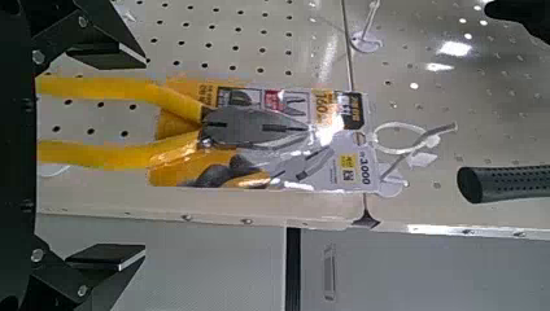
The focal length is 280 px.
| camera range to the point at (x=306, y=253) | 0.28 m |
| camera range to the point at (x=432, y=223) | 0.24 m |
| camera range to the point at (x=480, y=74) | 0.32 m |
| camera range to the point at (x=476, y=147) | 0.28 m |
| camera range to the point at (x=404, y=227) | 0.24 m |
